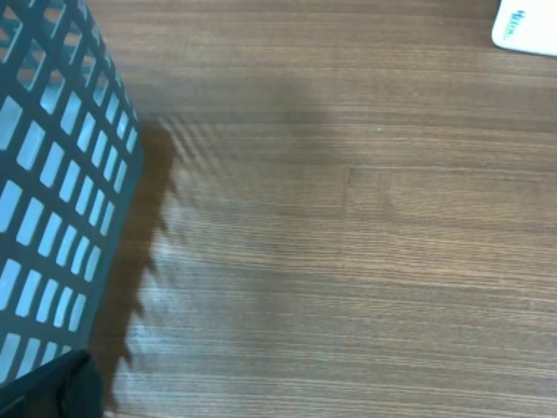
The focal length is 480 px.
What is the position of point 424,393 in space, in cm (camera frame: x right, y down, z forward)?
(11.1, 14.0, 35.1)

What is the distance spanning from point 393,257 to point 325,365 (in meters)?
0.103

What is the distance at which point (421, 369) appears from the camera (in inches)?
14.09

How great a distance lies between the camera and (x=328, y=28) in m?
0.498

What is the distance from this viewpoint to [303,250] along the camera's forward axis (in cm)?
40.8

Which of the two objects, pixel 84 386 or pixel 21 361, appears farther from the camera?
pixel 21 361

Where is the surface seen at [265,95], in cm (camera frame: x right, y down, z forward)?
(-1.2, -11.2, 47.5)

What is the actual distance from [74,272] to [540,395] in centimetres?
34.8

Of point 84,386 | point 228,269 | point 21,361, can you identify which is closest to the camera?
point 84,386

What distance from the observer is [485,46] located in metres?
0.464

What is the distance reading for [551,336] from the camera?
1.155 feet

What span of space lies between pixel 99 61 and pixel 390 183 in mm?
247

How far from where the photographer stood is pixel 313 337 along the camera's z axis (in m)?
0.379

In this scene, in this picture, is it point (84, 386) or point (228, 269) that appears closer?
point (84, 386)

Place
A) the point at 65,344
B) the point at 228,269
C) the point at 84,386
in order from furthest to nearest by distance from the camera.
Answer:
the point at 228,269, the point at 65,344, the point at 84,386

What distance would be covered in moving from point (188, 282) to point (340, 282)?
12.6 cm

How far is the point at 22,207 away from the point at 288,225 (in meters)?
0.204

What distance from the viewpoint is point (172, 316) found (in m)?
0.402

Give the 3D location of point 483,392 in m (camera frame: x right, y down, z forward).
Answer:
(0.155, 0.139, 0.345)

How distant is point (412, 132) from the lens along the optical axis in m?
0.438

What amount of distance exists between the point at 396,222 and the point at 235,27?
27.3cm

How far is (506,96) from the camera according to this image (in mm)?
439

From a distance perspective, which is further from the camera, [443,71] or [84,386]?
[443,71]
